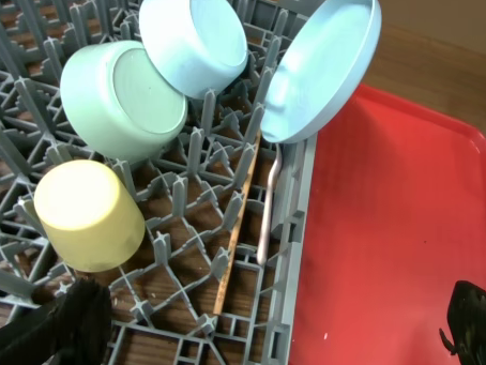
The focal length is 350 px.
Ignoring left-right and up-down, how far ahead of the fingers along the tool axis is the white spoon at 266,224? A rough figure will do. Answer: ~24 centimeters
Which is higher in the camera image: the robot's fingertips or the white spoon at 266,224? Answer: The white spoon at 266,224
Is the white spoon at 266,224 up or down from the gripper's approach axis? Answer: Down
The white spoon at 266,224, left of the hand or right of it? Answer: Left
